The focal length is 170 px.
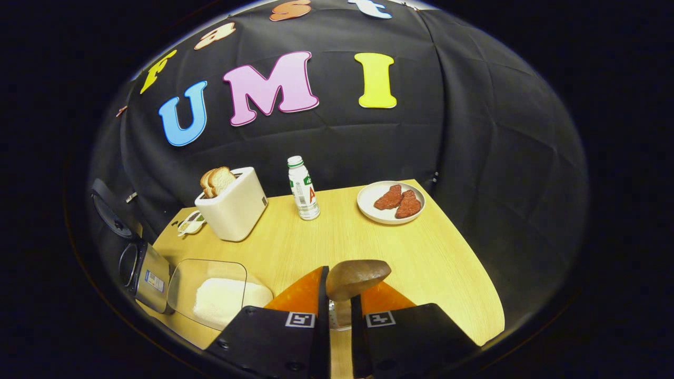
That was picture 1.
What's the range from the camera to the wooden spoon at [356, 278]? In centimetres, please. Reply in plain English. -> The depth of the wooden spoon at [356, 278] is 8.4 centimeters.
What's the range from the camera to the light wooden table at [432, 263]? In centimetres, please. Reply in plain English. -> The camera sees the light wooden table at [432, 263] at a depth of 30.2 centimeters.
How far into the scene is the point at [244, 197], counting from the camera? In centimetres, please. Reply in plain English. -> Seen from the camera, the point at [244, 197] lies at a depth of 46.4 centimeters.
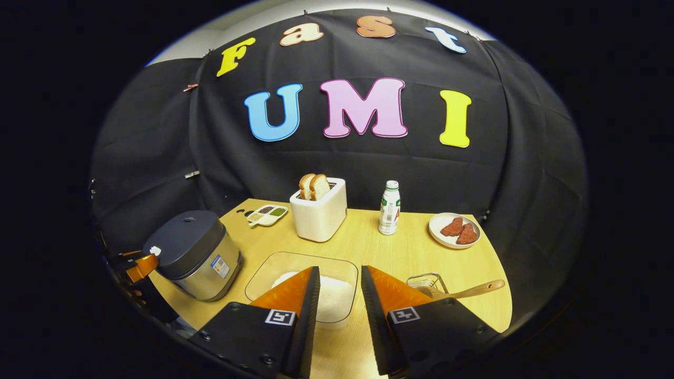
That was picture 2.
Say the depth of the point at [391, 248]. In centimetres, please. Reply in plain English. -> As far as I can tell, the point at [391, 248] is 50.5 centimeters from the camera.
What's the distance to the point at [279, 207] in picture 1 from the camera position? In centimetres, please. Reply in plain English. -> The point at [279, 207] in picture 1 is at a depth of 59.8 centimeters.
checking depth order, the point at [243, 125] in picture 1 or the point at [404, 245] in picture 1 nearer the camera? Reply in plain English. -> For the point at [243, 125] in picture 1 versus the point at [404, 245] in picture 1, closer to the camera is the point at [404, 245] in picture 1.
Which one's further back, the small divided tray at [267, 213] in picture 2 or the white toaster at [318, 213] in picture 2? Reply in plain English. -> Of the pair the small divided tray at [267, 213] in picture 2 and the white toaster at [318, 213] in picture 2, the one farther out is the small divided tray.
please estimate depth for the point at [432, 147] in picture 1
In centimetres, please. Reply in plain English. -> The distance between the camera and the point at [432, 147] in picture 1 comes out to 76.2 centimeters.
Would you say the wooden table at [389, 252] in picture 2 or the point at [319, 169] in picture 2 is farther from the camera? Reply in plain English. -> Out of the wooden table at [389, 252] in picture 2 and the point at [319, 169] in picture 2, the one further from the camera is the point at [319, 169] in picture 2.
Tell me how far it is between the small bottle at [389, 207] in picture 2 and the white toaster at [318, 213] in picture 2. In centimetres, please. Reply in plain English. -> The straight-line distance between the small bottle at [389, 207] in picture 2 and the white toaster at [318, 213] in picture 2 is 22.8 centimeters.
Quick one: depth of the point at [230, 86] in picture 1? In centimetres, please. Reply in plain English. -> The z-distance from the camera to the point at [230, 86] in picture 1 is 46.1 centimeters.
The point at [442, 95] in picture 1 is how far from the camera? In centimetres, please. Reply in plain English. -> The z-distance from the camera to the point at [442, 95] in picture 1 is 59.0 centimeters.
